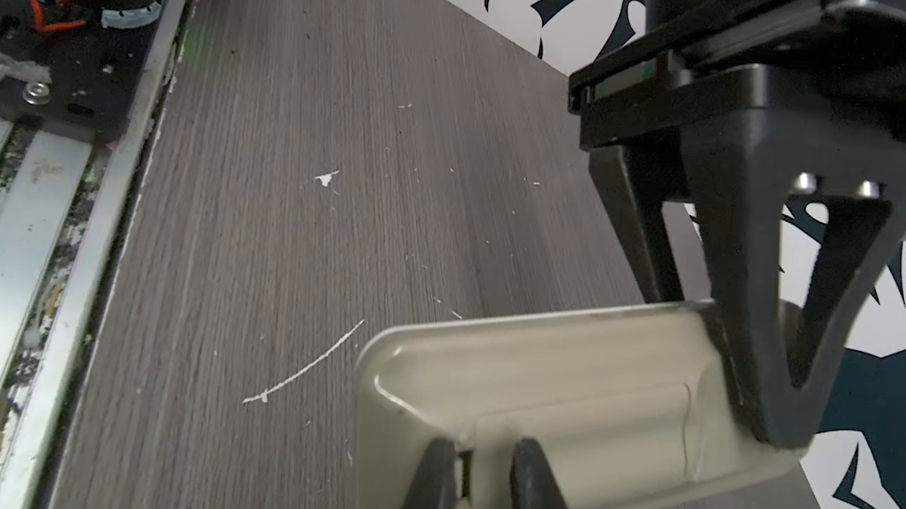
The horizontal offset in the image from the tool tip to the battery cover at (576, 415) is 1.8 cm right.
